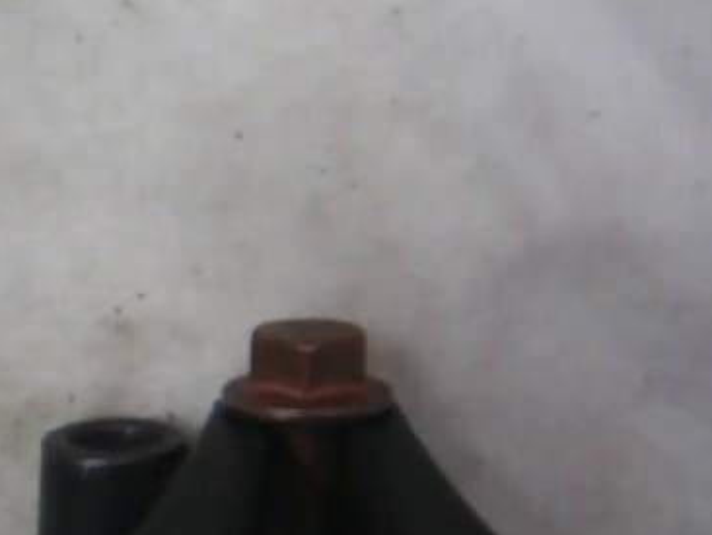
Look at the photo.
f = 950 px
The depth of the black sleeve at [102, 462] is 11.3 centimeters.
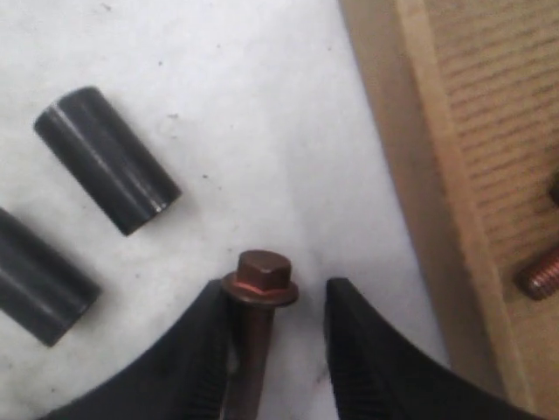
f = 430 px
The depth of the white table at [263, 105] is 11.7 centimeters.
